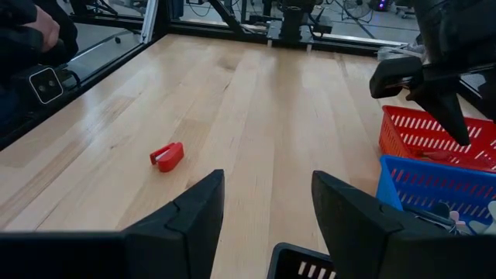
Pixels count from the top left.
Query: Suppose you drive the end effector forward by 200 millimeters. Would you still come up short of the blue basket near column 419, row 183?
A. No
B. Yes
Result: A
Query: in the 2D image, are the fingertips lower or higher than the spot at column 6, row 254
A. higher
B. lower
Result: A
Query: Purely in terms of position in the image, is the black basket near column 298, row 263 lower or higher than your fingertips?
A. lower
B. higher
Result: A
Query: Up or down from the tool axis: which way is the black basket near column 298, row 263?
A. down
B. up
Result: A
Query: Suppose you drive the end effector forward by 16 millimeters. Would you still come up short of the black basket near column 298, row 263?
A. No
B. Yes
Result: B
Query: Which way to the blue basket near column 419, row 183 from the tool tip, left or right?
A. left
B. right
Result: B
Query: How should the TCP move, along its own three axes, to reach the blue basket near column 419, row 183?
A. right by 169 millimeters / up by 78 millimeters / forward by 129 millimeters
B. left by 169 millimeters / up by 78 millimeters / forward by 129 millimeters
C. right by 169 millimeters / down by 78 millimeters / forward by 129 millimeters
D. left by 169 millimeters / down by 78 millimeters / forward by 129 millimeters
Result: C
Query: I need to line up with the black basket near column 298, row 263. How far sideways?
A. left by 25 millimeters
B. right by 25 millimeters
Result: B
